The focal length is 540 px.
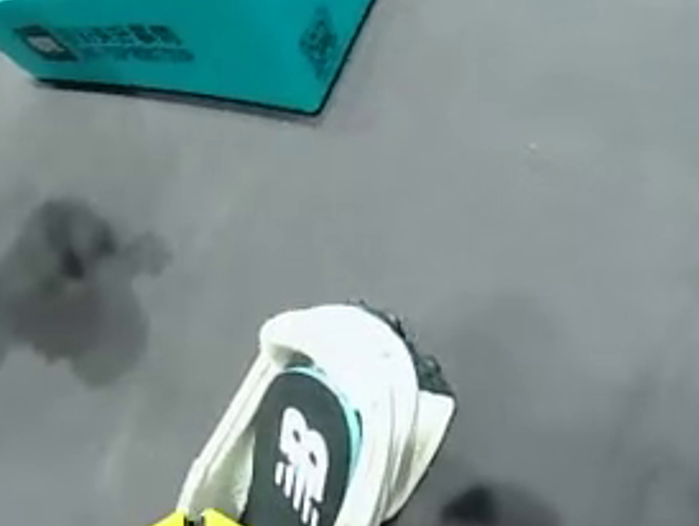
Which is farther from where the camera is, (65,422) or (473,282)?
(65,422)

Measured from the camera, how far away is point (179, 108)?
0.425 meters

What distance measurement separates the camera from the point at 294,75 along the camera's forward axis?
1.128 feet

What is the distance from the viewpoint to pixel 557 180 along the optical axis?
318 mm

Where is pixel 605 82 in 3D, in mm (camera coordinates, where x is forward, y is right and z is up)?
(331, 184, 123)

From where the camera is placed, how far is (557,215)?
0.310m

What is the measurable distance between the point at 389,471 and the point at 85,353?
0.852 ft

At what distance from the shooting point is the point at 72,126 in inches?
18.21

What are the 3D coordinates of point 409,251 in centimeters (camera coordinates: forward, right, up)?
(32.7, 3.6, 0.7)

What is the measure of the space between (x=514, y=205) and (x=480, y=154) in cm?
4.1

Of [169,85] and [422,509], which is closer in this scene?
[422,509]

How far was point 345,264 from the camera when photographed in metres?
0.335

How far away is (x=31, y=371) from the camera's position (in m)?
0.369

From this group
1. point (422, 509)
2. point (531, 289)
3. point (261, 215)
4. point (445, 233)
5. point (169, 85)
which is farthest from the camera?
point (169, 85)

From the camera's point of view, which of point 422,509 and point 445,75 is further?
point 445,75

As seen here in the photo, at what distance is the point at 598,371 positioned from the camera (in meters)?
0.273

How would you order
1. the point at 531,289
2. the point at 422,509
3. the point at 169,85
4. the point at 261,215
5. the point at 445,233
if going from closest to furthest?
1. the point at 422,509
2. the point at 531,289
3. the point at 445,233
4. the point at 261,215
5. the point at 169,85

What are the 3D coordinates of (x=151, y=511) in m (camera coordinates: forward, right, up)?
(0.304, -0.121, -0.160)

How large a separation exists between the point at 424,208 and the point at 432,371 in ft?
0.330

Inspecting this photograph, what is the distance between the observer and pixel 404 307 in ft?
1.033

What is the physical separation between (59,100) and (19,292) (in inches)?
8.43

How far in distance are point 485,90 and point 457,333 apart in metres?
0.167

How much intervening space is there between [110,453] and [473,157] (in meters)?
0.311
